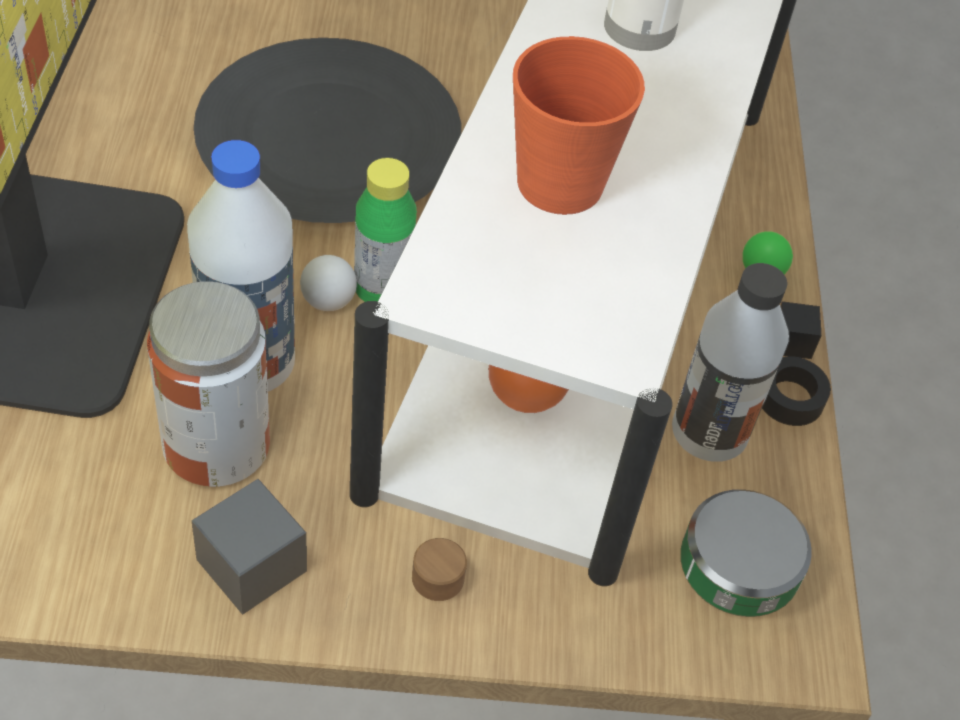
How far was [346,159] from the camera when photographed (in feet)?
4.034

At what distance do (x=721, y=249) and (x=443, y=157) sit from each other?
0.242 meters

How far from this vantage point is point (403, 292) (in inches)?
35.05

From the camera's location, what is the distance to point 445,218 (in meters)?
0.931

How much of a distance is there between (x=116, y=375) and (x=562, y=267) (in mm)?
356

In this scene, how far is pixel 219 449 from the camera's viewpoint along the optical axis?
3.237 feet

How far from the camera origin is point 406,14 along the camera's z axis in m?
1.357

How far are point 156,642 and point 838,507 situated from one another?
486mm

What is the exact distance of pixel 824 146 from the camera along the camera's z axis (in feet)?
7.661

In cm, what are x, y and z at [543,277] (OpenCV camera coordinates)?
(3.9, -5.1, 90.7)

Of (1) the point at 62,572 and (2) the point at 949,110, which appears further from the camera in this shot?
(2) the point at 949,110

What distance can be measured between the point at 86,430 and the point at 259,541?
0.607 ft

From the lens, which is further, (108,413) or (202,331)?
(108,413)

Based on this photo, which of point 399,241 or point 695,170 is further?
point 399,241

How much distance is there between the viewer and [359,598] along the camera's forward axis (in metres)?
0.984

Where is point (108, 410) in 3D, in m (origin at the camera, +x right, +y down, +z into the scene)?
(-0.266, 0.036, 1.054)

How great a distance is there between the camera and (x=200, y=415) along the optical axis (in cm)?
95.4
